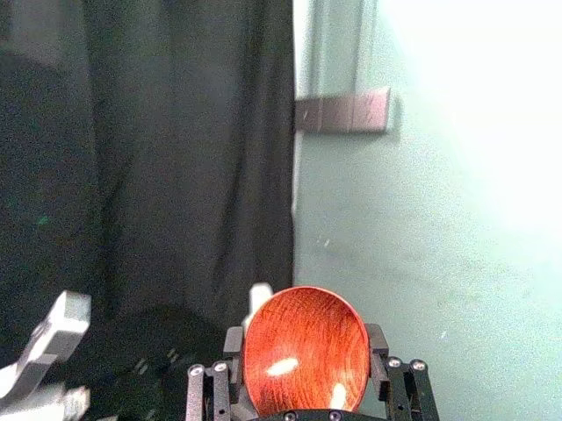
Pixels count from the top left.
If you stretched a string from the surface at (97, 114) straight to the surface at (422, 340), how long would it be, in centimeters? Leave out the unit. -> 85.5
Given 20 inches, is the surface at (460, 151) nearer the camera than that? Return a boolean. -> False
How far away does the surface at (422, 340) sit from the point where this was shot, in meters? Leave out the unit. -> 0.776
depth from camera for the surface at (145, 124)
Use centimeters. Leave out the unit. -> 76.3
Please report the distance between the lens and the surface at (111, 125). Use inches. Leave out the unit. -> 28.5
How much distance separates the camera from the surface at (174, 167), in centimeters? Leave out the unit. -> 81.7
